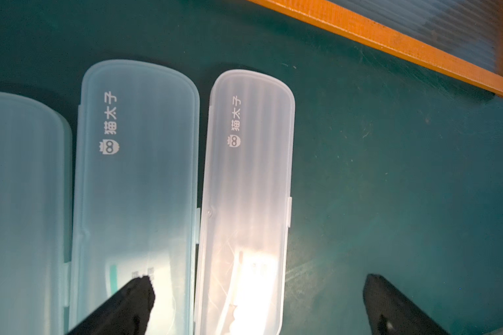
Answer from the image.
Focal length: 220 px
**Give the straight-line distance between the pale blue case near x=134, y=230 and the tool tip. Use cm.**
10

